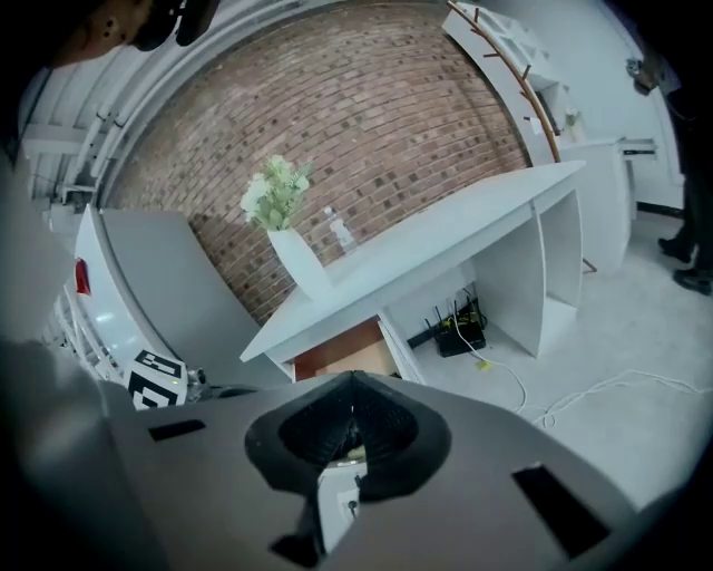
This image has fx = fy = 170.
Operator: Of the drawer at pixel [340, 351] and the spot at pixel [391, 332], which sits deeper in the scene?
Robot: drawer at pixel [340, 351]
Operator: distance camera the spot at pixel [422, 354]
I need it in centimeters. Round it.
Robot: 95
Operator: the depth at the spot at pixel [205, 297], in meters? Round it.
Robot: 0.62
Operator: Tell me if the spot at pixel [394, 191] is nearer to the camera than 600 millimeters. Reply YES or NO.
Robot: NO
